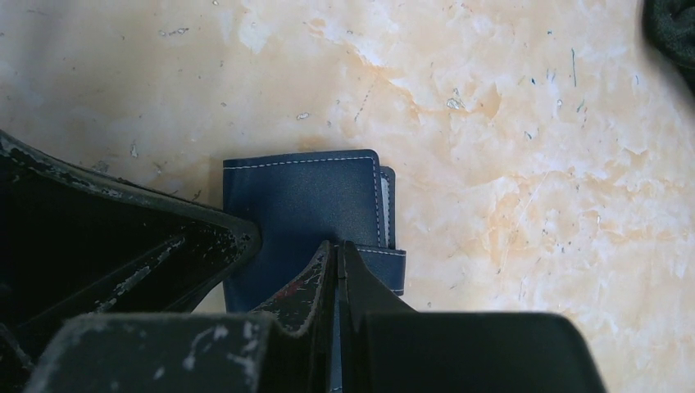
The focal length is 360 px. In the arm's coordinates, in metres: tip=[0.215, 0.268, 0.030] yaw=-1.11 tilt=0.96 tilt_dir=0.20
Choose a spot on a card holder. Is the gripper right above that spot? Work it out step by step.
Card holder: at (304, 197)
Going straight down, the gripper lands at: (323, 243)
Gap right in the image ≈ -0.014 m
Gap up in the image ≈ 0.021 m
Image right, in the arm's axes = (cos(yaw), sin(yaw)) = (cos(-1.11), sin(-1.11)) = (0.445, -0.896)
Image up, in the arm's axes = (-sin(yaw), cos(yaw)) = (0.896, 0.445)
Move = gap right * image right + gap up * image up = -0.014 * (0.445, -0.896) + 0.021 * (0.896, 0.445) = (0.013, 0.022) m
Goal = tip + move = (0.215, 0.268) + (0.013, 0.022) = (0.228, 0.290) m
Distance to move = sqrt(0.013^2 + 0.022^2) = 0.026 m
Lined up (within 0.02 m)? 0.026 >= 0.02, so no
